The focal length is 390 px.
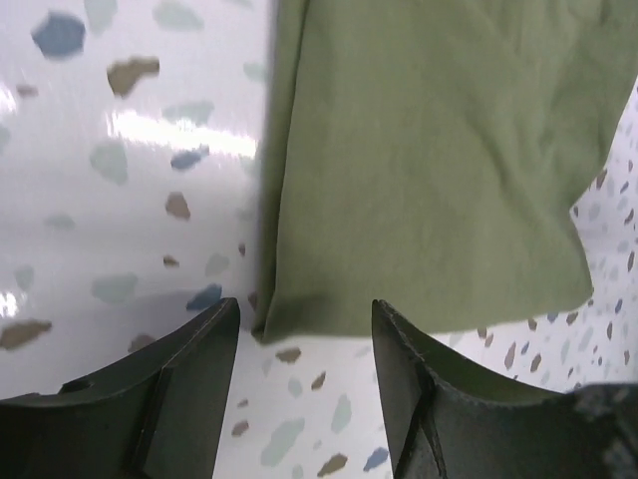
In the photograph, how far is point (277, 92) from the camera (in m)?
0.162

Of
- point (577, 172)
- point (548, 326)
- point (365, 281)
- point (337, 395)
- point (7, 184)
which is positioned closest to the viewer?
point (7, 184)

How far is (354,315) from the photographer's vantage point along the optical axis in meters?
0.182

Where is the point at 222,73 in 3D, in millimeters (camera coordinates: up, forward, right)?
(66, 152, -40)

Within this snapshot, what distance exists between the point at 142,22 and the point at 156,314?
0.107 metres

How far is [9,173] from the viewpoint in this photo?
0.400 ft

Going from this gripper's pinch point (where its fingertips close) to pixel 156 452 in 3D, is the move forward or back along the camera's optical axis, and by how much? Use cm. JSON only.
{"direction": "back", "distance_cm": 7.5}

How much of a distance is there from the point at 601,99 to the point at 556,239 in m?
0.100

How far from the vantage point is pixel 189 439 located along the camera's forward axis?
9.2 centimetres

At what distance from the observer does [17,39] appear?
0.118 meters

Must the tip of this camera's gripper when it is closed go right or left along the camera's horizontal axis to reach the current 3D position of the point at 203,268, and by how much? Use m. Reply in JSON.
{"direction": "left", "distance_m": 0.042}

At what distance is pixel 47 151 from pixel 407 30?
0.156m

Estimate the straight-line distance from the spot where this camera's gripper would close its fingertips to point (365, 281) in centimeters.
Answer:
4.3

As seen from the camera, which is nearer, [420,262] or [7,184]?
[7,184]

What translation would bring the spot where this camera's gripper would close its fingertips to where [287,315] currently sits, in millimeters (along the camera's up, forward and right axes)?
(-7, 18, -8)

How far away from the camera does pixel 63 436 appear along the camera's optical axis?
1.89 inches

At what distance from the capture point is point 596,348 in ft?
1.203

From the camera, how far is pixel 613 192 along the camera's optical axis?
1.109 feet

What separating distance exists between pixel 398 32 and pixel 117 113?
125mm

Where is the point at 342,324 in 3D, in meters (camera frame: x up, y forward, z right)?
(-0.038, 0.180, 0.008)

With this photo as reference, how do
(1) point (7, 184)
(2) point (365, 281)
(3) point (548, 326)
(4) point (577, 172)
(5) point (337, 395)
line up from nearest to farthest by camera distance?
(1) point (7, 184) < (2) point (365, 281) < (5) point (337, 395) < (4) point (577, 172) < (3) point (548, 326)

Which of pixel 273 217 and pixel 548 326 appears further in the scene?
pixel 548 326

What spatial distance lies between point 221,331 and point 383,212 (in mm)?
94

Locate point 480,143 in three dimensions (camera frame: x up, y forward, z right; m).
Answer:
(0.053, 0.208, 0.084)

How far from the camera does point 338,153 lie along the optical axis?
16.4cm

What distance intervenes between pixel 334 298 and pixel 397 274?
36mm
